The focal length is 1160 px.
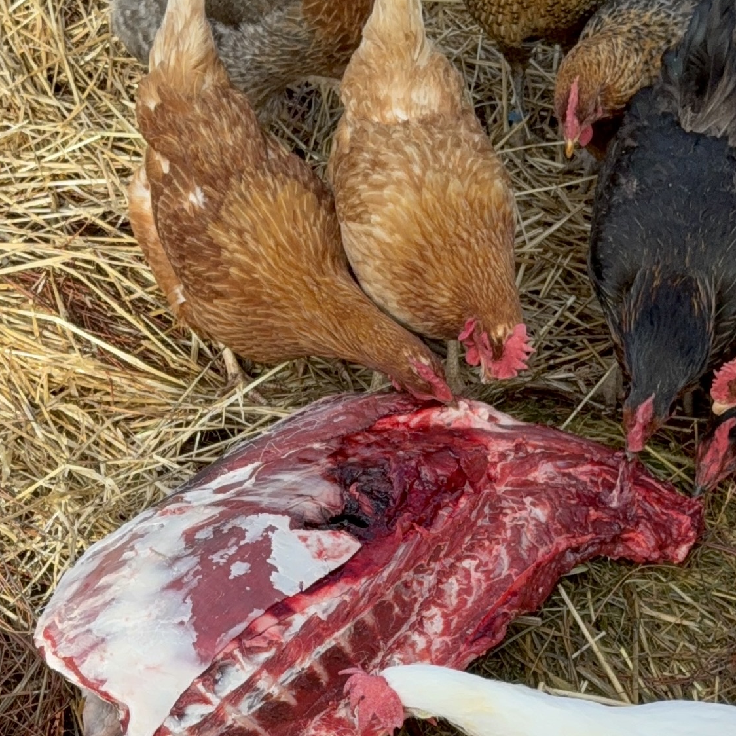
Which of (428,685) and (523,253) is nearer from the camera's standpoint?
(428,685)

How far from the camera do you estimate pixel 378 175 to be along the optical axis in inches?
127

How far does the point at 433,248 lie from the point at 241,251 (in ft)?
1.72

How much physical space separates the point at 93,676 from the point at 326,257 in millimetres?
1317

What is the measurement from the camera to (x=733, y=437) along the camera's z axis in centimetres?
320

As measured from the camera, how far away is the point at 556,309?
12.3 ft

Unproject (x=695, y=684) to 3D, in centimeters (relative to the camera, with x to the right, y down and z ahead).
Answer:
(83, 80, 295)

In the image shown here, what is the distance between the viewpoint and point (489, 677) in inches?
116

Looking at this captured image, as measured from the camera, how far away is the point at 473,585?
9.12 ft

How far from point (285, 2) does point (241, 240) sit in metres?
0.96

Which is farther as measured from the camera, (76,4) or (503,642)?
(76,4)

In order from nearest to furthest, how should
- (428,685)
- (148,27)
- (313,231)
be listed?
(428,685) < (313,231) < (148,27)

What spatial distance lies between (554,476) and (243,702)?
3.17 feet

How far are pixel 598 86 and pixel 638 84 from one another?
0.43ft

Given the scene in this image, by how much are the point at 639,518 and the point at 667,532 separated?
9cm

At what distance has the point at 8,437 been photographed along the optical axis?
131 inches

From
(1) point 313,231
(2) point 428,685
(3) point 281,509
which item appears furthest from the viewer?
(1) point 313,231

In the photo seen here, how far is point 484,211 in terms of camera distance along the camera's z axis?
319 cm

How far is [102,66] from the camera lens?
13.5 feet

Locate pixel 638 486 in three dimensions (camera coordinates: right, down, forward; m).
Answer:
(0.69, 0.31, 2.99)

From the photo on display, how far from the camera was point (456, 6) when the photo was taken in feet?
14.4

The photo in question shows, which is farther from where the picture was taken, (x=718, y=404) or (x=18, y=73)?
(x=18, y=73)

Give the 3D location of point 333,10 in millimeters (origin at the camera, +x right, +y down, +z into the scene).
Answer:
(-110, -1124, 3690)
